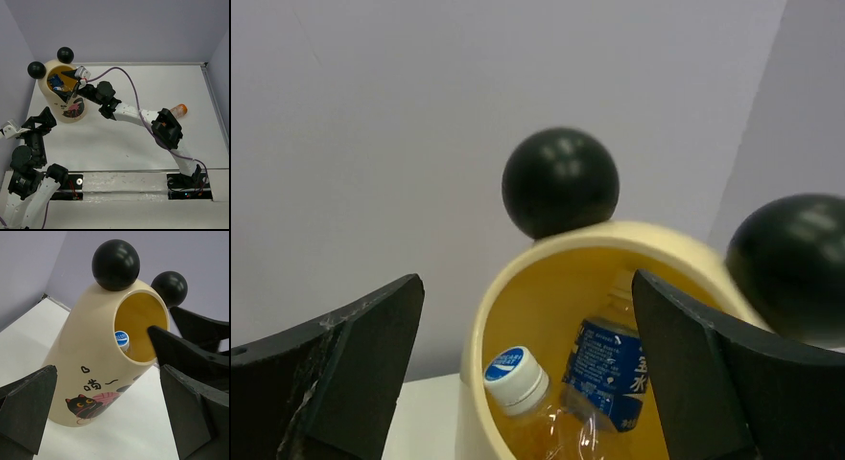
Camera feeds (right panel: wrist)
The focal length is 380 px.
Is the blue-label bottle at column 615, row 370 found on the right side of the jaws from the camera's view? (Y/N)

Y

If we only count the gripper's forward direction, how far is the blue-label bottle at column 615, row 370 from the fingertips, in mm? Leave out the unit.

11

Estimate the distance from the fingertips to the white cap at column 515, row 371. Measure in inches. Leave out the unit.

2.5

